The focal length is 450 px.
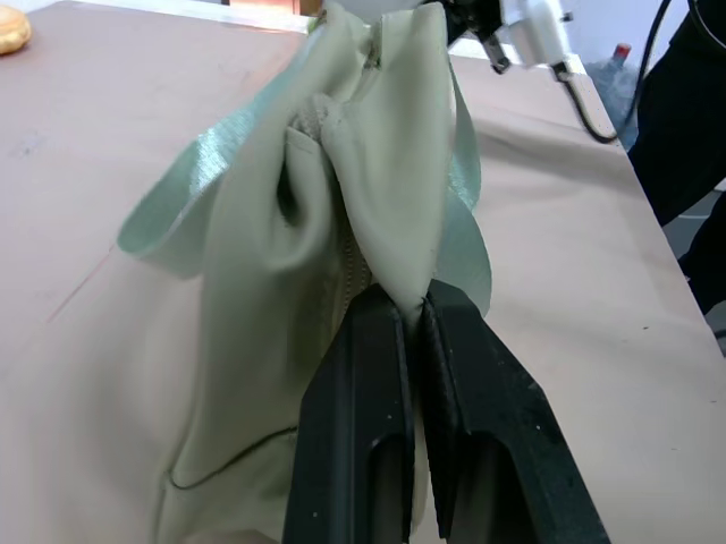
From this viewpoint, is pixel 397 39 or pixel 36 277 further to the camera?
pixel 36 277

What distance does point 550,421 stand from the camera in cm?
6.1

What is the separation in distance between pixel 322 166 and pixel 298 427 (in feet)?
0.183

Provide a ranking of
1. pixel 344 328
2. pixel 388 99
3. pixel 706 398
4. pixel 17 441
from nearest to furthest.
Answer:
pixel 344 328 → pixel 388 99 → pixel 17 441 → pixel 706 398

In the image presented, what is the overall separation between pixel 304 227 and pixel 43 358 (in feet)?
0.670

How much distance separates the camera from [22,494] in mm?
174

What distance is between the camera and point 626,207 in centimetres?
38.5

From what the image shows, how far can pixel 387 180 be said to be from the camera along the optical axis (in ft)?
0.304

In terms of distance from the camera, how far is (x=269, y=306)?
88 millimetres

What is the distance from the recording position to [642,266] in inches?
13.03

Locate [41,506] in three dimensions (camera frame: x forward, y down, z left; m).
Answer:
(0.171, 0.091, 0.127)

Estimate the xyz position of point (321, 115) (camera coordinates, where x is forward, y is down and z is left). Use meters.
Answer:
(0.103, -0.037, 0.010)

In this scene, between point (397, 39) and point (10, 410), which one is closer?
point (397, 39)

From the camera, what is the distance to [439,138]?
0.323ft

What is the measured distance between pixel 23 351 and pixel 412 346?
233 millimetres

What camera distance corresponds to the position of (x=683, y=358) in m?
0.269

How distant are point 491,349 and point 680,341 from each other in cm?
27.8
